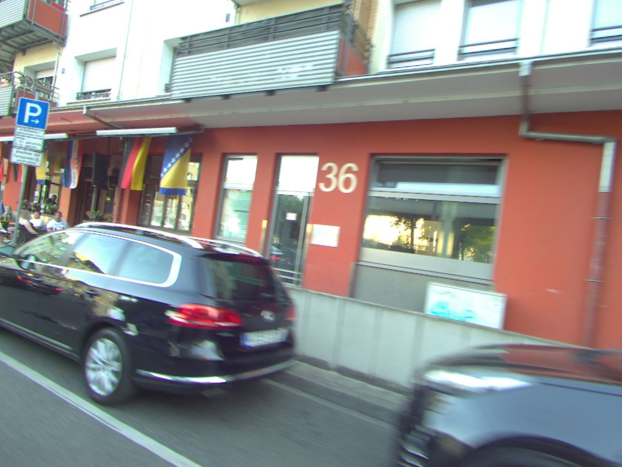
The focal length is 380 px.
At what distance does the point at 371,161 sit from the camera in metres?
7.48

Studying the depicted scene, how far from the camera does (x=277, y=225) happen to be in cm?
867

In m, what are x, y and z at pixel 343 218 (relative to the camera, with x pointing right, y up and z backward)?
(0.63, 0.28, -7.55)

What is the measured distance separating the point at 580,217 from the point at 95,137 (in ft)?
39.2

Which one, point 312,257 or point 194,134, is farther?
point 194,134

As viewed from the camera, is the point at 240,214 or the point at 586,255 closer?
the point at 586,255

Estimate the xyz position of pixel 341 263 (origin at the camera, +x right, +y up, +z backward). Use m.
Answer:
(0.60, -0.57, -7.46)

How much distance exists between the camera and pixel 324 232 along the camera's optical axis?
774 cm

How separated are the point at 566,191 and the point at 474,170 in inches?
59.7

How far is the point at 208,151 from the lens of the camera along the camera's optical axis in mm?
9609

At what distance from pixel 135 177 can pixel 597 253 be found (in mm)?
10325

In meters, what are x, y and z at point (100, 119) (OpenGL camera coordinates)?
(-5.77, 3.01, -10.75)

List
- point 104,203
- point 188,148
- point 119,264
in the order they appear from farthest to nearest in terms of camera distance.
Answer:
point 104,203
point 188,148
point 119,264

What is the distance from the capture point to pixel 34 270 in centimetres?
437

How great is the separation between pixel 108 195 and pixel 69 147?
6.24 ft

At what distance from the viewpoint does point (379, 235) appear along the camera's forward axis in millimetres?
8888

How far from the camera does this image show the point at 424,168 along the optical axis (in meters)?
7.27

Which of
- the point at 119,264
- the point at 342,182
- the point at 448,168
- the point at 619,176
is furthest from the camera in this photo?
the point at 342,182

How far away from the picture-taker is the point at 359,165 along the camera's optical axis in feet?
24.5

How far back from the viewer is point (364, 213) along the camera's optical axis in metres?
7.46

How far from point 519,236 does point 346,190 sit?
3168 mm

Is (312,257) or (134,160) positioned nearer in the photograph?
(312,257)

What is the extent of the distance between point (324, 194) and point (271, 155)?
5.44ft
